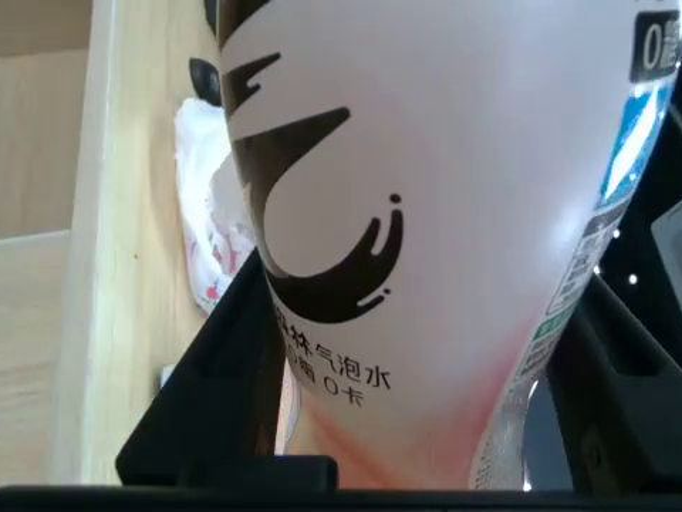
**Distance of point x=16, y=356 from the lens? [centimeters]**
29.7 cm.

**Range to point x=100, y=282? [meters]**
0.340 m.

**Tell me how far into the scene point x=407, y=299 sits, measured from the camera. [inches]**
2.6 in.

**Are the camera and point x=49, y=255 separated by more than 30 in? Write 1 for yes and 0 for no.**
0

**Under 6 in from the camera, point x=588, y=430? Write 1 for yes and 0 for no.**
1

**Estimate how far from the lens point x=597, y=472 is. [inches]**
3.0 in.

